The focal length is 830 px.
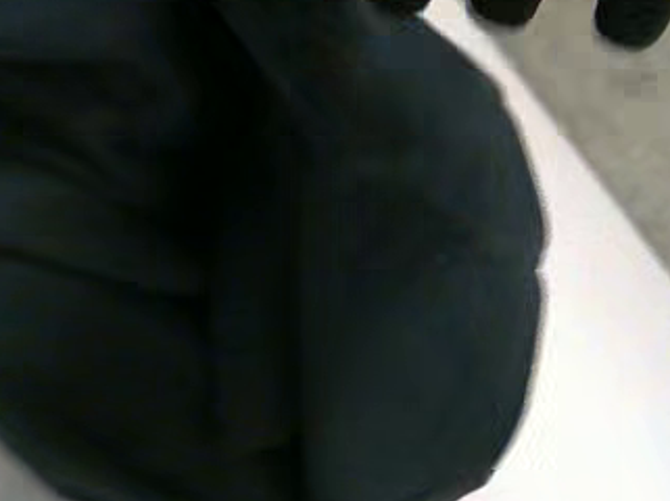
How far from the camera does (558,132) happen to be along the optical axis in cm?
69.5

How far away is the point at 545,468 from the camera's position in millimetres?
400

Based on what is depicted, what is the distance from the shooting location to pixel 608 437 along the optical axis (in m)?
0.457

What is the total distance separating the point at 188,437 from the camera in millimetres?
253

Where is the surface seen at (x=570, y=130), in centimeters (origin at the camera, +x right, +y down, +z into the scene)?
(19.7, -10.1, 70.0)

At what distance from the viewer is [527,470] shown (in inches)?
15.29

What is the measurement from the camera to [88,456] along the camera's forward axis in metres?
0.242

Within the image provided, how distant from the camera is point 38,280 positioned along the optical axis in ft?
0.787

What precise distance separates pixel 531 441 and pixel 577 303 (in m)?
0.148

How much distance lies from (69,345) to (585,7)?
562 mm

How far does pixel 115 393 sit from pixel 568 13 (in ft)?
1.835

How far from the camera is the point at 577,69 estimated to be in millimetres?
687

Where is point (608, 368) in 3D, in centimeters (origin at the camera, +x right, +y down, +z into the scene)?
(16.3, 7.0, 50.4)
